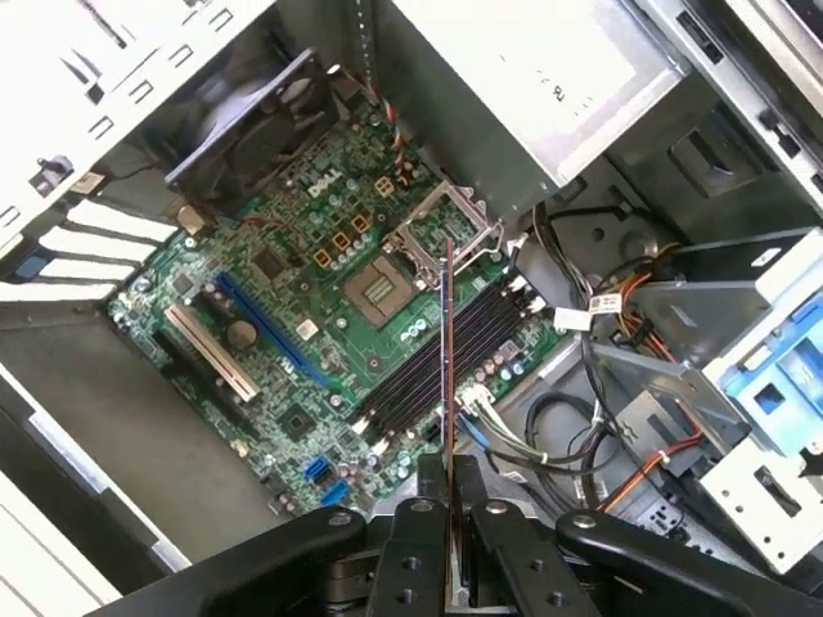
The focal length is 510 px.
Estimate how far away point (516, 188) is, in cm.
27.4
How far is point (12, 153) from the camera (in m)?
0.369
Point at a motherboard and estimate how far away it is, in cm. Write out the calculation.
Location: (287, 314)
Opposite edges: (205, 421), (469, 194)
Apparent size = sqrt((469 - 205)**2 + (421 - 194)**2) = 348 px
Actual size ~ 25.0 cm
Distance = focal length * actual size / apparent size = 510 * 25.0 / 348 = 36.6 cm
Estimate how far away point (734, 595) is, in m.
0.080
